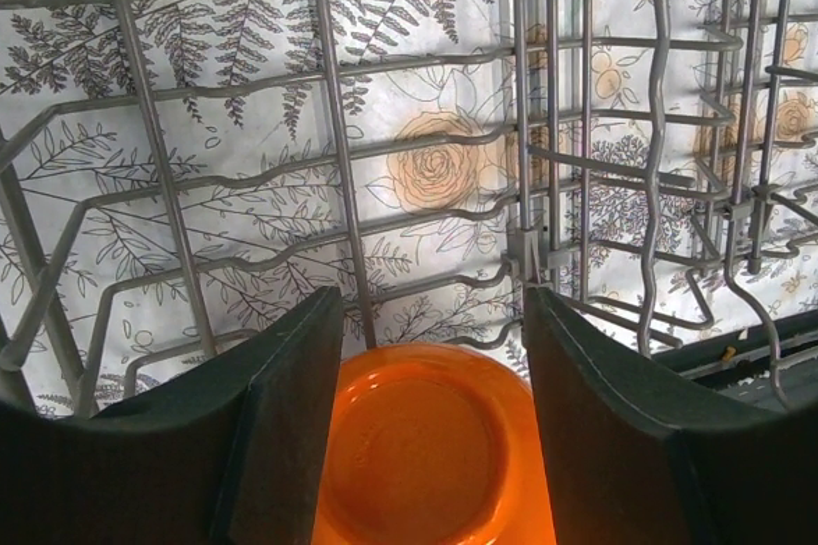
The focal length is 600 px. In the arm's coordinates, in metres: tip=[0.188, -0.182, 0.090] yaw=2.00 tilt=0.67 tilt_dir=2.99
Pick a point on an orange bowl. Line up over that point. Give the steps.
Orange bowl: at (435, 464)
Spot straight below the gripper: (349, 203)
Gap right in the image ≈ -0.001 m
Gap up in the image ≈ -0.050 m
Image right, in the arm's axes = (cos(yaw), sin(yaw)) = (cos(2.00), sin(2.00)) = (-0.416, 0.909)
Image up, in the arm's axes = (-sin(yaw), cos(yaw)) = (-0.909, -0.416)
Move = gap right × image right + gap up × image up = -0.001 × (-0.416, 0.909) + (-0.050) × (-0.909, -0.416) = (0.046, 0.020) m
Goal = tip + move = (0.188, -0.182) + (0.046, 0.020) = (0.234, -0.162) m
Distance to move = √(0.046² + 0.020²) = 0.050 m
Already lined up (within 0.02 m)? 0.050 ≥ 0.02, so no
